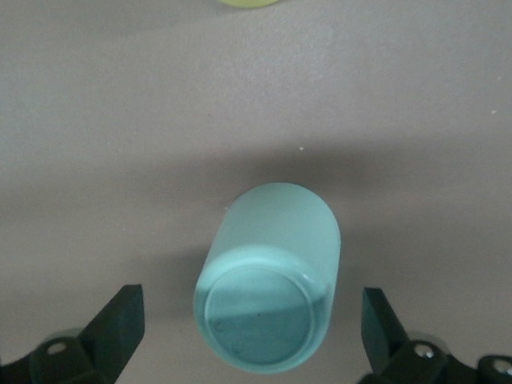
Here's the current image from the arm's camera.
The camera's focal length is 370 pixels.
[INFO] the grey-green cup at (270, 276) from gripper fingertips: 0.03m.
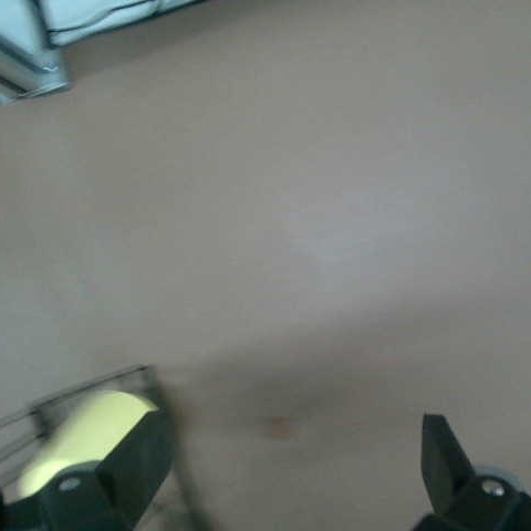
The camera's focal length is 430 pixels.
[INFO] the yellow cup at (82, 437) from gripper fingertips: 0.25m.
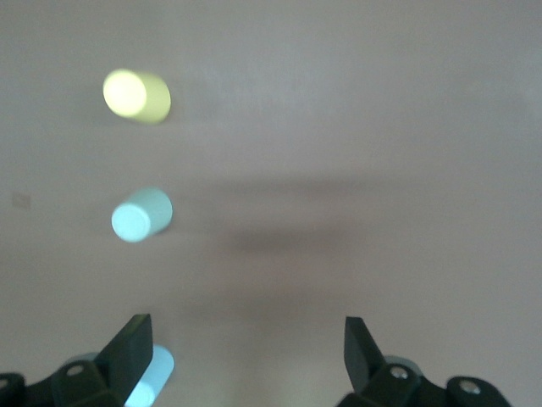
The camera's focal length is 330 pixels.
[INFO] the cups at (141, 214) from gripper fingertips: 0.35m.
